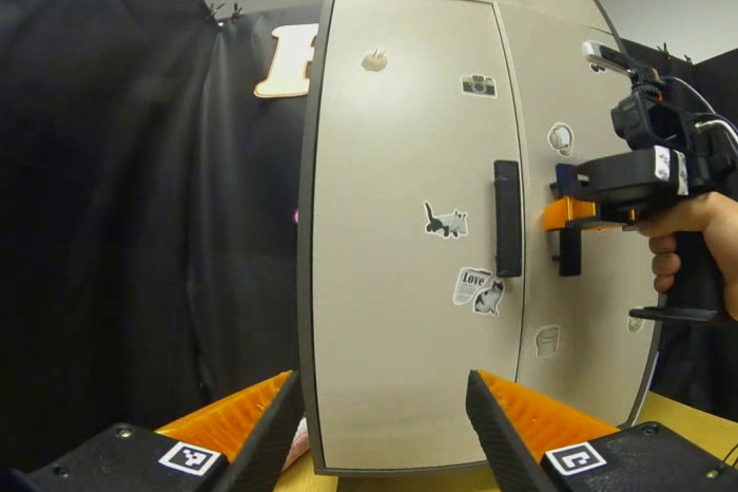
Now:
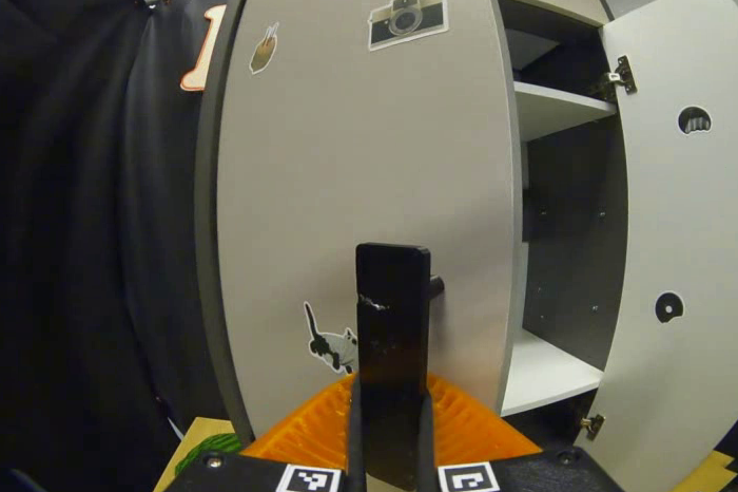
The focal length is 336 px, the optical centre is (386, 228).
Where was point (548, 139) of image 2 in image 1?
hidden
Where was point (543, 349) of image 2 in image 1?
hidden
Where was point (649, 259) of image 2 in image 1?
hidden
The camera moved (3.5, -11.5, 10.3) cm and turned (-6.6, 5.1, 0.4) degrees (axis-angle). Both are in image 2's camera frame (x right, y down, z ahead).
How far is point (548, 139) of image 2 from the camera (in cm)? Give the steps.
Same point in image 1: hidden, so can't triangulate
Estimated depth ≈ 51.1 cm
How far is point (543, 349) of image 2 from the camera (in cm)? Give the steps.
Same point in image 1: hidden, so can't triangulate
Estimated depth ≈ 52.6 cm
